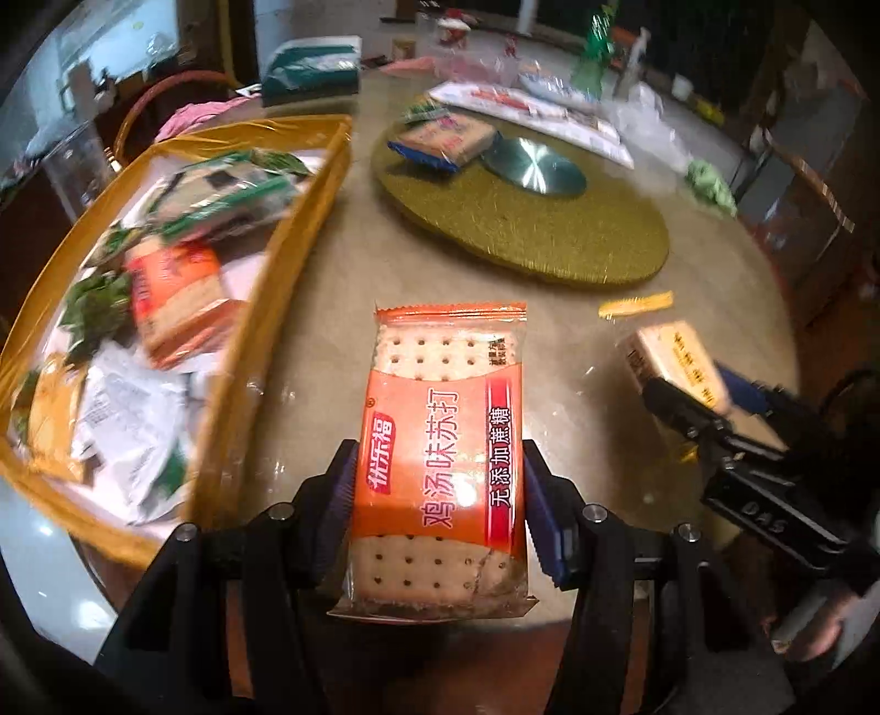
### Would the orange soda-cracker pack seen at (435, 385) lead if the orange soda-cracker pack seen at (435, 385) and the silver hub got reeled in toward the camera together?
yes

### Treated as a south-up map, would the orange soda-cracker pack seen at (435, 385) lie to the north of the silver hub?
yes

